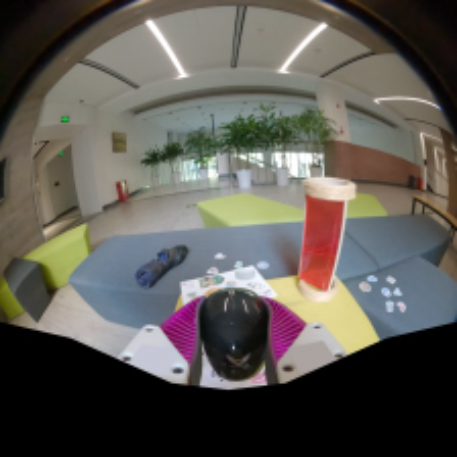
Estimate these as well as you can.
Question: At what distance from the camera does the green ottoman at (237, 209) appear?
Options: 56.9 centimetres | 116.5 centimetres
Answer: 116.5 centimetres

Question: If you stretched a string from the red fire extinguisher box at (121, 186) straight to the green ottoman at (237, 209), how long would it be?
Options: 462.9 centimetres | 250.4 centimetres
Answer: 462.9 centimetres

